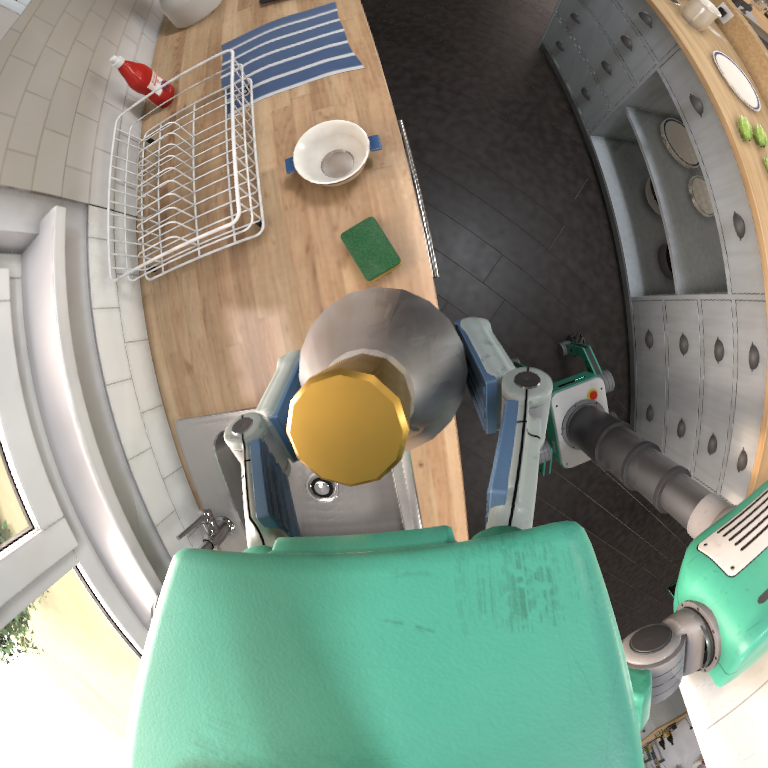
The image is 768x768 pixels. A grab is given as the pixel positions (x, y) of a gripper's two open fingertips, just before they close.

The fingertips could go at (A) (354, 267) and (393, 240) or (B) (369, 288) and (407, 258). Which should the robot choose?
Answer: A

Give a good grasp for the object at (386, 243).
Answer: [[350, 264], [393, 237]]

